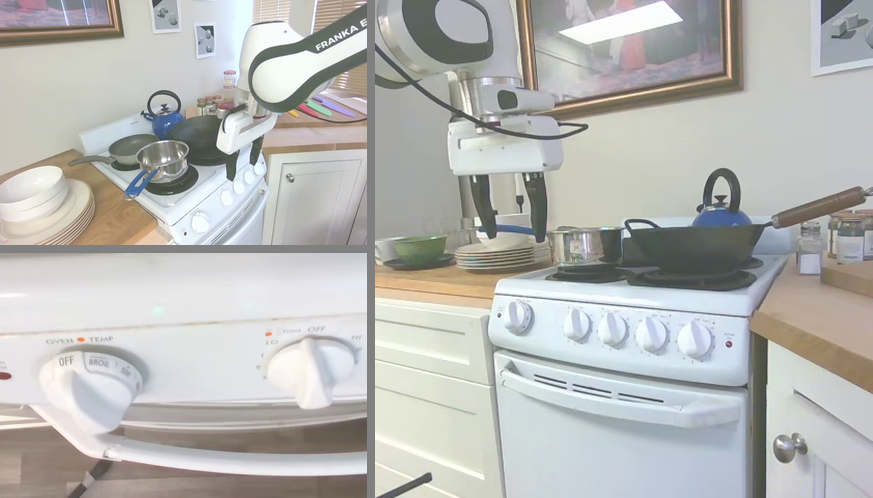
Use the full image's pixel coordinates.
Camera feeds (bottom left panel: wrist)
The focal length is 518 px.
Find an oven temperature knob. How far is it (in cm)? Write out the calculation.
Location: (92, 382)
Endpoints: (49, 360), (126, 408)
Span in pixels = sqrt((126 - 49)^2 + (408 - 360)^2) = 91 px
Actual span: about 5.4 cm
Depth = focal length * actual span / span in pixels = 518 * 5.4 / 91 = 30.7 cm
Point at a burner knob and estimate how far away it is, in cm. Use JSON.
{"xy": [312, 372], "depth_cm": 29.0}
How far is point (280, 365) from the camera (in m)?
0.305
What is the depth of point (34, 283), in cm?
26.0
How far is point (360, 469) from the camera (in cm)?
38.9
